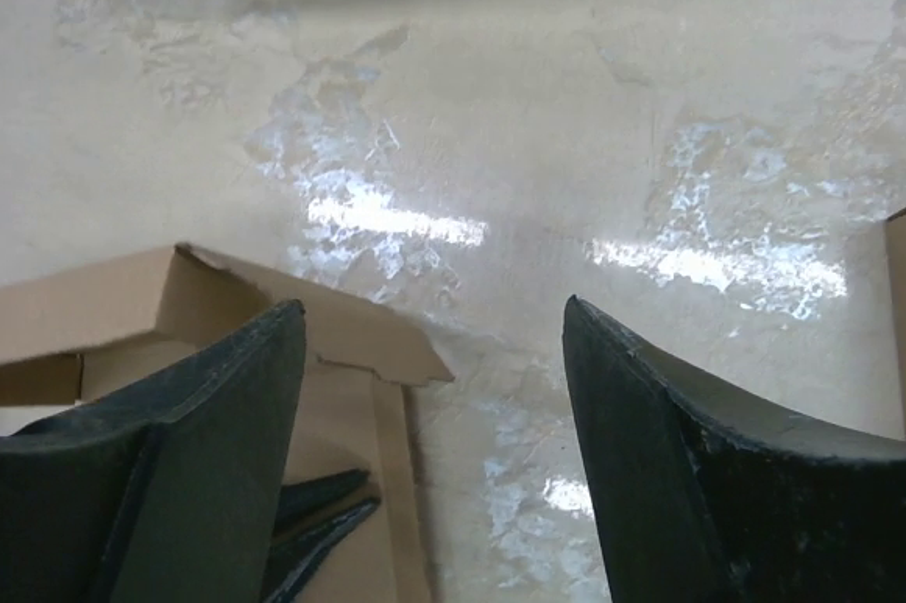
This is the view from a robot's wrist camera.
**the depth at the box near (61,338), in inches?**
7.5

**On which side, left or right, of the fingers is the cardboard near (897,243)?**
right

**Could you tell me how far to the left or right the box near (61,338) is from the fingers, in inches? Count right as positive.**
-4.6

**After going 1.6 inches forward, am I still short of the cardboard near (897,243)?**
Yep

